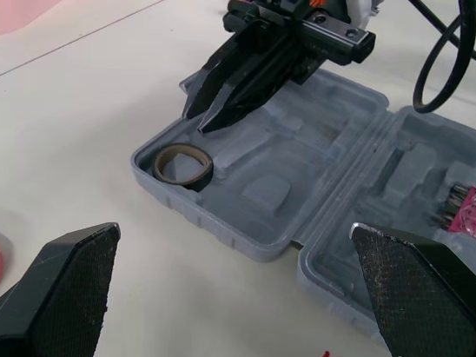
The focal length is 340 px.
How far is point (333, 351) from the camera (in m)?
0.178
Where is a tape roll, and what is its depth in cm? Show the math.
Pixel: (168, 152)
Opposite edges: (154, 157), (213, 173)
Size in the image = sqrt((213 - 154)^2 + (173 - 157)^2) = 61 px
True size: about 4.4 cm
Distance from the camera = focal length * true size / size in the image = 340 * 4.4 / 61 = 24.5 cm
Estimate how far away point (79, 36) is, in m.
0.373
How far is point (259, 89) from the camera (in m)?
0.203
